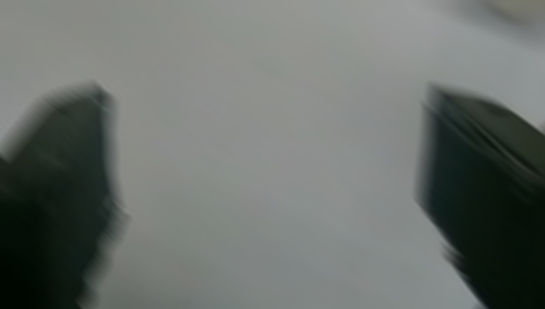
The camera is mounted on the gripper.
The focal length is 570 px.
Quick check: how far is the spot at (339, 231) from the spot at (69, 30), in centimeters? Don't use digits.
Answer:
Eleven centimetres
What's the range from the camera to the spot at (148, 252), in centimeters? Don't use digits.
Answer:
Eighteen centimetres
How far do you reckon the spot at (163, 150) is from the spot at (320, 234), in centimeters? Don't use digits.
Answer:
Six centimetres
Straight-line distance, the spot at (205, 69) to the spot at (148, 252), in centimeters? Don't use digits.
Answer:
Six centimetres
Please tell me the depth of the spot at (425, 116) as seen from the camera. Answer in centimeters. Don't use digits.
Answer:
Twenty centimetres
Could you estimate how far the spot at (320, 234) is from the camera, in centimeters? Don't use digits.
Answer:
Nineteen centimetres
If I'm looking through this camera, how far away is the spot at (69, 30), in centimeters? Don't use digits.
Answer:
Nineteen centimetres
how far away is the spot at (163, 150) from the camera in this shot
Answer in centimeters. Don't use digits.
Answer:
Nineteen centimetres
